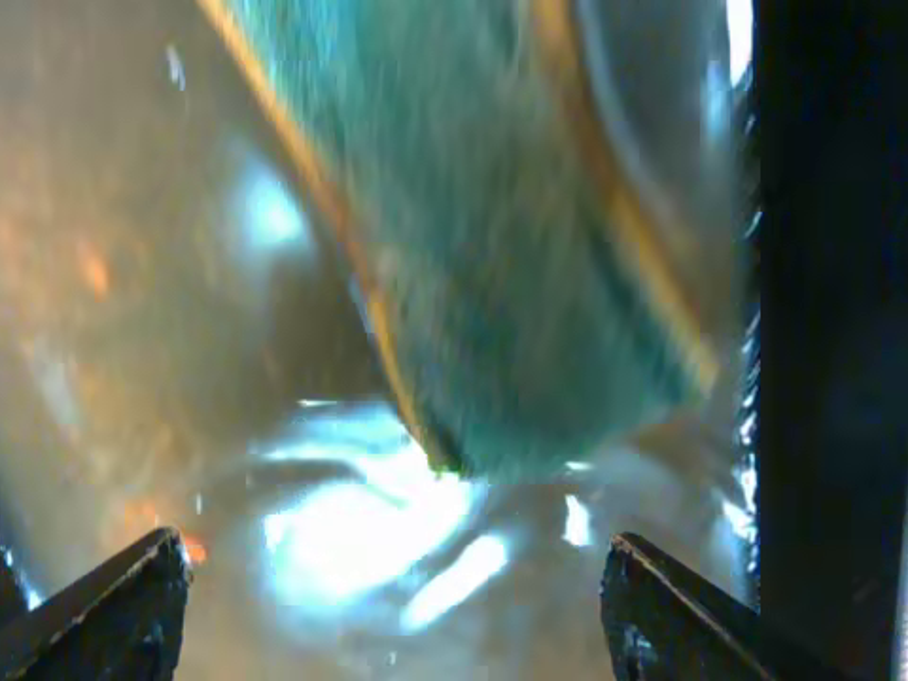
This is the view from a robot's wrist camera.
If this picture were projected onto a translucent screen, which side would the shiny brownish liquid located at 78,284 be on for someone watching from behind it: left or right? Right
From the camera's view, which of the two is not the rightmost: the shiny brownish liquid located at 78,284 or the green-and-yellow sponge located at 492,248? The shiny brownish liquid
